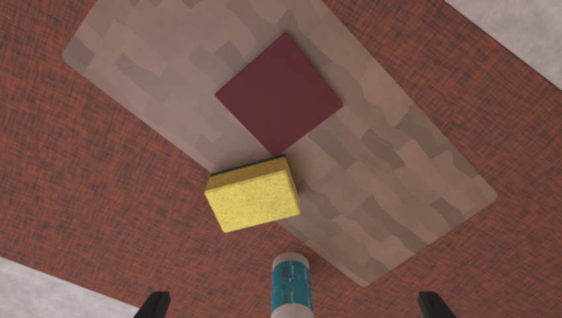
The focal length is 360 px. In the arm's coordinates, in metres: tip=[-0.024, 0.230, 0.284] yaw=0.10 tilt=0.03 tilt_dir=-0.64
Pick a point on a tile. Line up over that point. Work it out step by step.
Tile: at (279, 96)
Going straight down, the gripper lands at: (284, 89)
Gap right in the picture ≈ -0.005 m
Gap up in the picture ≈ -0.007 m
Picture right, in the arm's axes = (cos(yaw), sin(yaw)) = (cos(0.10), sin(0.10)) = (0.995, 0.100)
Picture up, in the arm's axes = (-sin(yaw), cos(yaw)) = (-0.100, 0.995)
Move = gap right × picture right + gap up × picture up = -0.005 × (0.995, 0.100) + (-0.007) × (-0.100, 0.995) = (-0.004, -0.007) m
New position = tip + move = (-0.024, 0.230) + (-0.004, -0.007) = (-0.028, 0.223) m
Length of the move = √((-0.004)² + (-0.007)²) = 0.008 m
Lined up already (within 0.02 m)? 0.008 < 0.02, so yes
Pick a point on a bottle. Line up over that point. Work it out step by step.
Bottle: at (291, 287)
Going straight down, the gripper lands at: (284, 89)
Gap right in the picture ≈ 0.002 m
Gap up in the picture ≈ -0.219 m
Picture right, in the arm's axes = (cos(yaw), sin(yaw)) = (cos(0.10), sin(0.10)) = (0.995, 0.100)
Picture up, in the arm's axes = (-sin(yaw), cos(yaw)) = (-0.100, 0.995)
Move = gap right × picture right + gap up × picture up = 0.002 × (0.995, 0.100) + (-0.219) × (-0.100, 0.995) = (0.024, -0.218) m
New position = tip + move = (-0.024, 0.230) + (0.024, -0.218) = (0.000, 0.012) m
Length of the move = √(0.024² + (-0.218)²) = 0.219 m
Lined up already (within 0.02 m)? 0.219 ≥ 0.02, so no
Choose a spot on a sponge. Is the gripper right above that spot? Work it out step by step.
Sponge: at (253, 193)
Going straight down, the gripper lands at: (284, 89)
Gap right in the picture ≈ -0.035 m
Gap up in the picture ≈ -0.101 m
Picture right, in the arm's axes = (cos(yaw), sin(yaw)) = (cos(0.10), sin(0.10)) = (0.995, 0.100)
Picture up, in the arm's axes = (-sin(yaw), cos(yaw)) = (-0.100, 0.995)
Move = gap right × picture right + gap up × picture up = -0.035 × (0.995, 0.100) + (-0.101) × (-0.100, 0.995) = (-0.025, -0.104) m
New position = tip + move = (-0.024, 0.230) + (-0.025, -0.104) = (-0.049, 0.126) m
Length of the move = √((-0.025)² + (-0.104)²) = 0.107 m
Lined up (within 0.02 m)? 0.107 ≥ 0.02, so no
